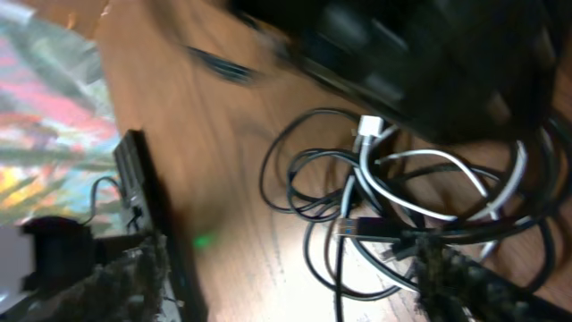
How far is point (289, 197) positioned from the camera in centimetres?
27.6

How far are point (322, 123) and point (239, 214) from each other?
0.135 meters

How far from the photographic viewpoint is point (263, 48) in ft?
1.089

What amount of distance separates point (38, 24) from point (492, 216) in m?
0.845

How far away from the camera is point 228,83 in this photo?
35.9 cm

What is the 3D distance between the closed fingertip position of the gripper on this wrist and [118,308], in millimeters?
47

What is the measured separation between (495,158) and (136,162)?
1.425 feet

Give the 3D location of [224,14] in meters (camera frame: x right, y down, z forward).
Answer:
(-0.077, -0.191, 0.381)

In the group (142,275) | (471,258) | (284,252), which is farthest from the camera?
(284,252)

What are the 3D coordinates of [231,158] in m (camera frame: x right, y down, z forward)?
(-0.061, -0.001, 0.341)

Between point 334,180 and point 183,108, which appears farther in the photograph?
point 183,108

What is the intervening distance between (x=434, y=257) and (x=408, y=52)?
0.060m

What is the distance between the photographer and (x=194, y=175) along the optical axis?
0.377 m

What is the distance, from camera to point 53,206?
3.402 feet

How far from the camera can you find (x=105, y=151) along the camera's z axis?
0.956 meters

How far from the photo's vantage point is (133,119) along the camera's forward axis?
491 mm

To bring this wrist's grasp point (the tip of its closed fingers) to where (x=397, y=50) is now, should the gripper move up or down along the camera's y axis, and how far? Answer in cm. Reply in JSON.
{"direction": "up", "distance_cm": 6.8}

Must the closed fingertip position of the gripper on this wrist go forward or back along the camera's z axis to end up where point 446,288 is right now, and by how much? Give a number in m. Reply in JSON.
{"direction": "back", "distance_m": 0.022}

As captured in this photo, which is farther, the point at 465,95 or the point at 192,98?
the point at 192,98

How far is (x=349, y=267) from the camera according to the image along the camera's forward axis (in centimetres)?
24.1

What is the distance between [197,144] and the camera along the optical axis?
381 mm

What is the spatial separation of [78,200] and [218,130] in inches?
39.67

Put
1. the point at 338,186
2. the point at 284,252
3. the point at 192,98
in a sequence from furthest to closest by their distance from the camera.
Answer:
the point at 192,98 → the point at 284,252 → the point at 338,186

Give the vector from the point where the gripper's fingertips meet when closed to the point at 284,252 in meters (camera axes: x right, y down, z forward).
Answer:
(0.001, 0.055, 0.186)

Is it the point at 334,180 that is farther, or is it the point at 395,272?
the point at 334,180

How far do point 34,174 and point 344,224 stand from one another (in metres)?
1.078

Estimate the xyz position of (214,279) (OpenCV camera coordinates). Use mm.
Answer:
(-80, 138, 333)
